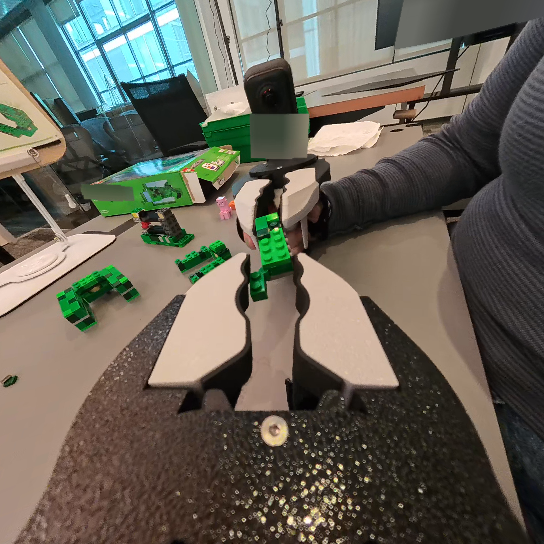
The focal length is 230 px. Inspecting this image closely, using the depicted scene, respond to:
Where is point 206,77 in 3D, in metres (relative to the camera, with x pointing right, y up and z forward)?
(-1.072, 3.161, 3.715)

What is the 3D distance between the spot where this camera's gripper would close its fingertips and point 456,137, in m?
0.313

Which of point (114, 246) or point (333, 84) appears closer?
point (114, 246)

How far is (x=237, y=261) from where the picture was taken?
0.381 feet

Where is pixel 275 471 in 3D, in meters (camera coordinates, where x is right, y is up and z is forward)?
(0.001, -0.038, 0.044)

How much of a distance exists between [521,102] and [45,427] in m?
0.424

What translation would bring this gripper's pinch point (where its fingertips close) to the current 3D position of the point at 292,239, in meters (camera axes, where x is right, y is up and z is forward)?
(0.022, 0.027, 0.106)

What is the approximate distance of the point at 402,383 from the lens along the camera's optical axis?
0.063 meters

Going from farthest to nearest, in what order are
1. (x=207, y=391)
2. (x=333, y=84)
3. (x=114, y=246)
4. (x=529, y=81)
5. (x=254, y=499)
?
(x=333, y=84) → (x=114, y=246) → (x=529, y=81) → (x=207, y=391) → (x=254, y=499)

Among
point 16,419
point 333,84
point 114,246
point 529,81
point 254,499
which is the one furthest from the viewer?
point 333,84

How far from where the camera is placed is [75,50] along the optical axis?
4.335 metres

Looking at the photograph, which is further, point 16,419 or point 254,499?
point 16,419

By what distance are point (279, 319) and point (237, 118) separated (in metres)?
0.654

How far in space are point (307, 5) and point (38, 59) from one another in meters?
5.111

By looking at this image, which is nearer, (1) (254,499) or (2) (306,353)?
(1) (254,499)

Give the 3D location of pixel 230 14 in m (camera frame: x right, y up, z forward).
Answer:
(-0.607, 3.791, 3.358)

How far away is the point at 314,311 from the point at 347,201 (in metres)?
0.239

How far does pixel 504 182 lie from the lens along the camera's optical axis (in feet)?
0.602

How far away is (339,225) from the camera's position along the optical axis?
0.299 m

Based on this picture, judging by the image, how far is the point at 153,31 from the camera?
3.878 meters

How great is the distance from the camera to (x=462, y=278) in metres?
0.216

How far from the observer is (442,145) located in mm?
294

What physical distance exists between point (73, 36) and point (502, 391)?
23.648ft

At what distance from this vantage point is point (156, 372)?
0.065m

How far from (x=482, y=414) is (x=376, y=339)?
0.418 ft

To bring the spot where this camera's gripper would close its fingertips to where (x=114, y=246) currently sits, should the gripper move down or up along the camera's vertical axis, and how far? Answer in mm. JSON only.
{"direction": "up", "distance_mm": 38}

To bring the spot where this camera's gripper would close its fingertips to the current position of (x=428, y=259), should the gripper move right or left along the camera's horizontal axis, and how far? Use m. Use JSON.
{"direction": "right", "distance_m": 0.169}
